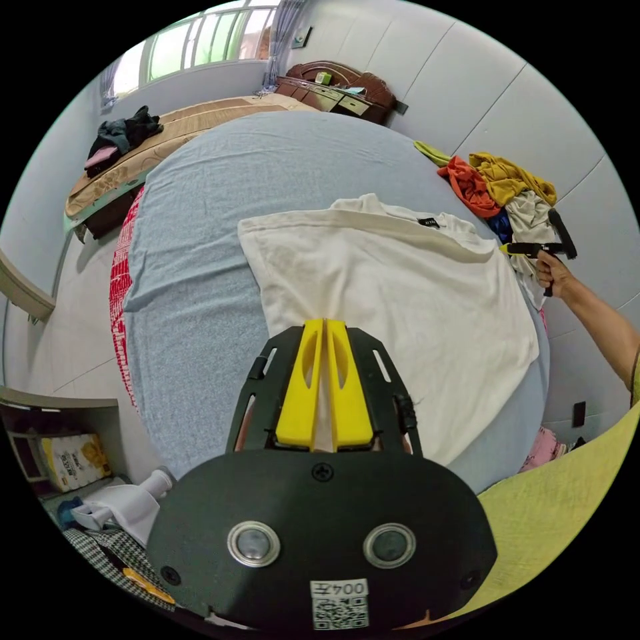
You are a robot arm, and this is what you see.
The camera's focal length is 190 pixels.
The distance of the surface at (242, 286) from the surface at (231, 286) is about 14 mm.
The estimated depth of the surface at (260, 252) from the camera is 211 mm.
In terms of distance to the camera, between the surface at (178, 361) and the surface at (231, 286) the larger belongs to the surface at (231, 286).
Comparing the surface at (303, 224) and the surface at (273, 314), the more distant object is the surface at (303, 224).
The surface at (178, 261) lies at roughly 207 mm from the camera.
From the viewpoint of this photo, the surface at (242, 286) is 222 mm away.
